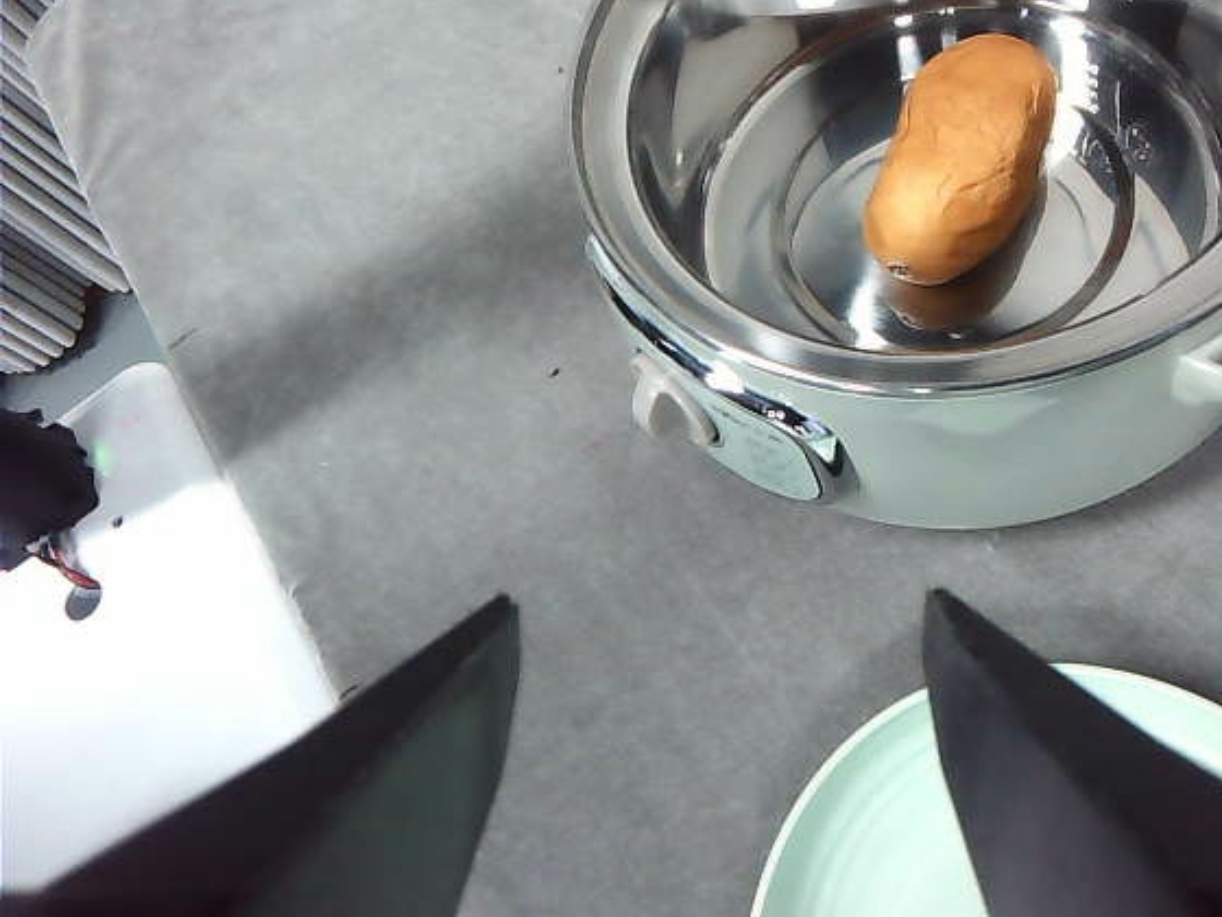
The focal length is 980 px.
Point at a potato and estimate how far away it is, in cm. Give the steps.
Location: (961, 156)
Endpoints: (922, 285), (1008, 36)
Size in the image = sqrt((1008 - 922)^2 + (285 - 36)^2) = 263 px
True size: about 9.0 cm
Distance = focal length * true size / size in the image = 980 * 9.0 / 263 = 33.5 cm
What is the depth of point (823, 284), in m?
0.394
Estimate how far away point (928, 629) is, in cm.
13.1
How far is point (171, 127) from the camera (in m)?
0.577
